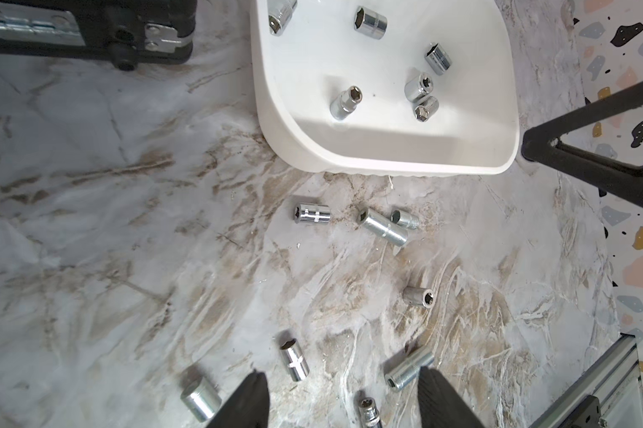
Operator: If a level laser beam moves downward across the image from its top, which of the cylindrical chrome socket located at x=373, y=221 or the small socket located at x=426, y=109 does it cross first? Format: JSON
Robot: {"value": "the small socket"}
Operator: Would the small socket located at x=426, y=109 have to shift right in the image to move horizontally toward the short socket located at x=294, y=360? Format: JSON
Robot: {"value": "no"}
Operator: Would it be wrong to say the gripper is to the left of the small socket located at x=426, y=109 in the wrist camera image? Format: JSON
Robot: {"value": "no"}
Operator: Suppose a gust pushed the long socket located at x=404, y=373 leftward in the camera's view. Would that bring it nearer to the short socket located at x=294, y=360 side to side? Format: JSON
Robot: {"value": "yes"}
